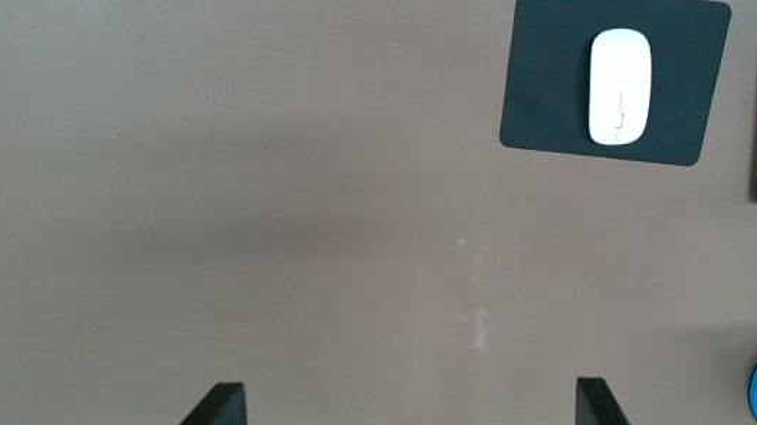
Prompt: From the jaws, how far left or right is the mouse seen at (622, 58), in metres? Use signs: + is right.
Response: +0.174

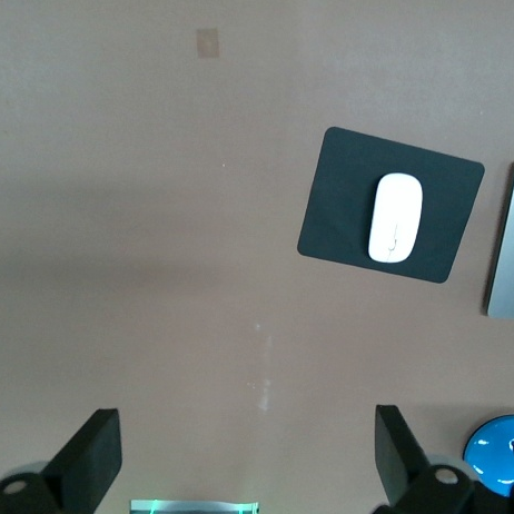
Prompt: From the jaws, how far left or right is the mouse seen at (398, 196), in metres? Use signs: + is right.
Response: +0.157

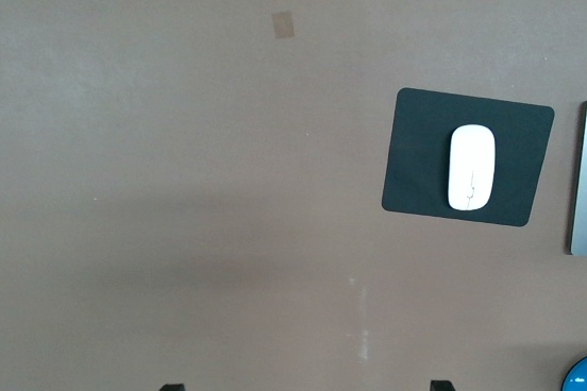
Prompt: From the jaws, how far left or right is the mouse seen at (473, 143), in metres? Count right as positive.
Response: +0.186

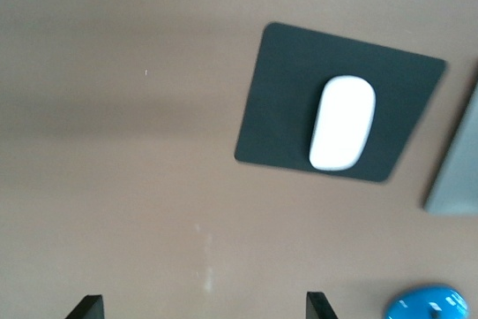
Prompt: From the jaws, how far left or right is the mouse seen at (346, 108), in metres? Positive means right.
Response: +0.137

